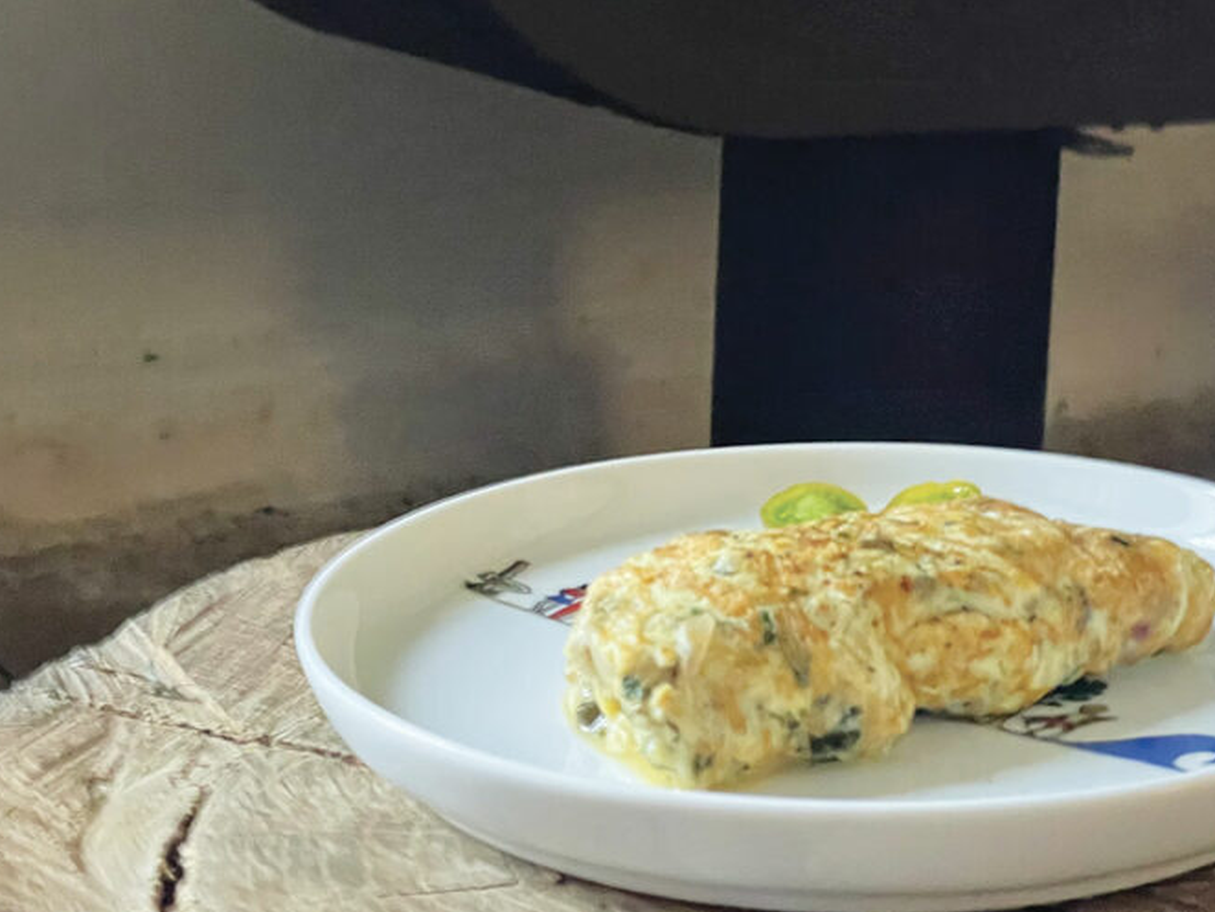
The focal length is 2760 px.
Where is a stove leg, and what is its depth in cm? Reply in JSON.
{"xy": [883, 291], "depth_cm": 92.5}
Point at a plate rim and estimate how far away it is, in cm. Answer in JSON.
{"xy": [868, 808], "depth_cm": 48.6}
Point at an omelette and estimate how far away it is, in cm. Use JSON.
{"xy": [864, 633], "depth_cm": 55.3}
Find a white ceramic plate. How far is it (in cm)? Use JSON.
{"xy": [945, 775], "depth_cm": 54.4}
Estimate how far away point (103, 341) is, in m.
1.120
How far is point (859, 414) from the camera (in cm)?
94.3
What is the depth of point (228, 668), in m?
0.655
